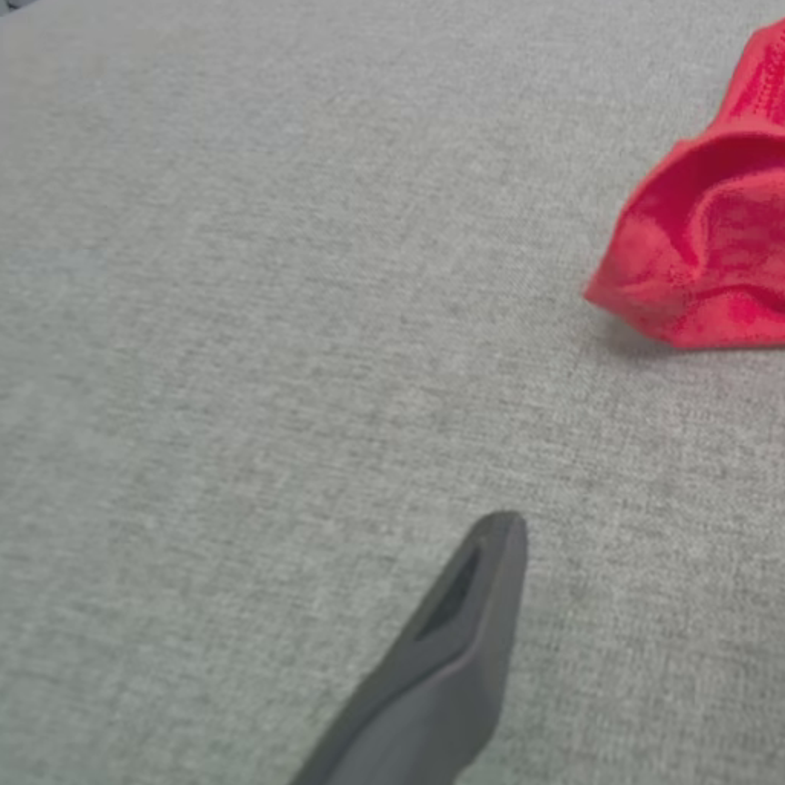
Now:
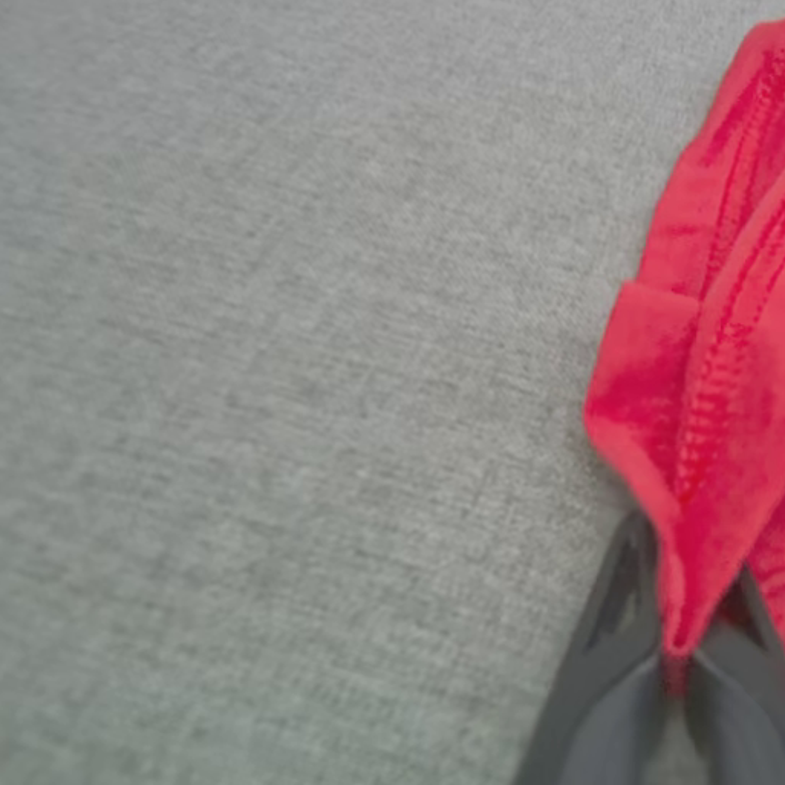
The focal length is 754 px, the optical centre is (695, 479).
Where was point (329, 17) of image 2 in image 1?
[424, 67]
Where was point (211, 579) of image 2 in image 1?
[408, 423]
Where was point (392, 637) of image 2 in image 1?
[531, 449]
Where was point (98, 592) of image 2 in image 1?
[336, 435]
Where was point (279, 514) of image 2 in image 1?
[446, 384]
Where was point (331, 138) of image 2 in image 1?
[442, 150]
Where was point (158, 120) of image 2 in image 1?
[316, 150]
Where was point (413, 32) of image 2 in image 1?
[489, 71]
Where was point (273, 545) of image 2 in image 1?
[445, 401]
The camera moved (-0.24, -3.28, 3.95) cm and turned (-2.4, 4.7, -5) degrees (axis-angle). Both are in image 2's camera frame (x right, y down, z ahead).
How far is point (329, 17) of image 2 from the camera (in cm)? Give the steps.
Match in image 1: (424, 67)
Lens distortion: too large to triangulate
Depth ≈ 17.4 cm
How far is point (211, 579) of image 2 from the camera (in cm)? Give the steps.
Match in image 1: (408, 423)
Lens distortion: small
Corrected for the turn = (408, 423) rotated by (2.4, -4.7, 5) degrees = (341, 360)
Shift in y = 360 − 579 = -219 px
Pixels from centre = 360 − 479 = -119 px
Depth = (focal length × move down − pixels from centre × move ahead) / shift = (754 × (-3.28) − (-119) × 3.95) / (-219) = (-2473.12 − (-470.05)) / (-219) = -2003.07 / (-219) = 9.1 cm
